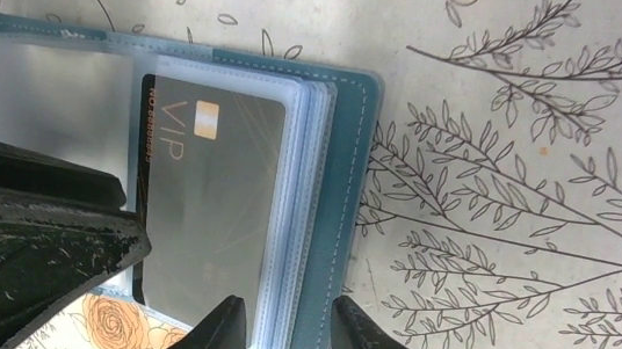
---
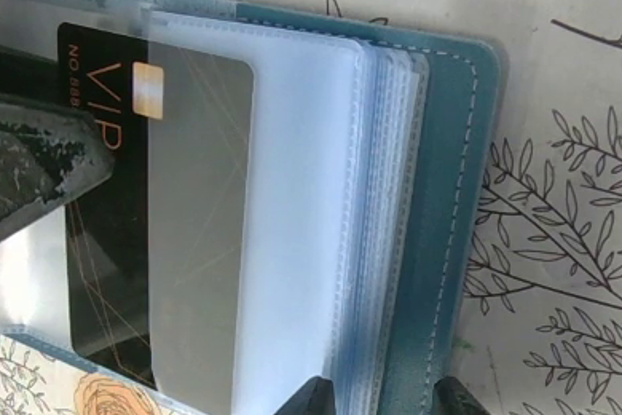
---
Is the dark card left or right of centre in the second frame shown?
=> left
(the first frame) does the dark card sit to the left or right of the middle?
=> left
